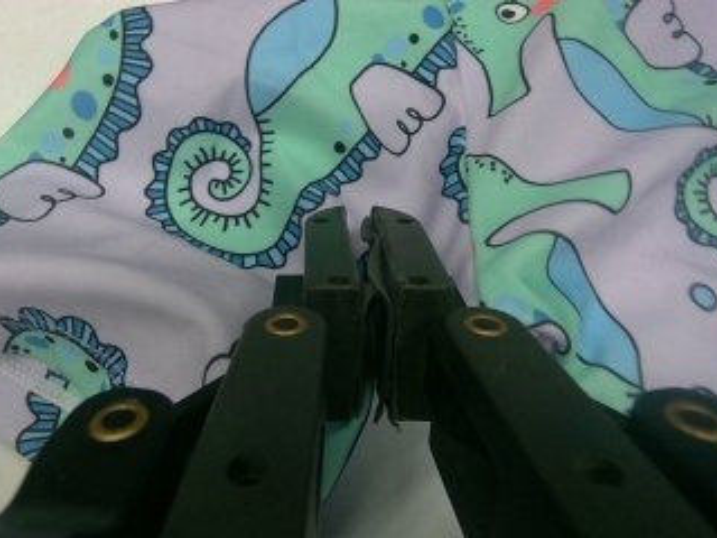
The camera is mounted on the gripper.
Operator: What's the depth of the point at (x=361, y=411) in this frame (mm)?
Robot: 91 mm or so.
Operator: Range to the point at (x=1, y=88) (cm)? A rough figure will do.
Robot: The point at (x=1, y=88) sits about 13 cm away.
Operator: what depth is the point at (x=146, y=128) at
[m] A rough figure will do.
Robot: Depth: 0.12 m.
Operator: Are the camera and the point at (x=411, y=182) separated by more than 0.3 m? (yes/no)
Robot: No.
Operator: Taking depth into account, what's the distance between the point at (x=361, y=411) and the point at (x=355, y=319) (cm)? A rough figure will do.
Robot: Around 2 cm, point to point.
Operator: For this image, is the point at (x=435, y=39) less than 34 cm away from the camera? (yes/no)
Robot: Yes.
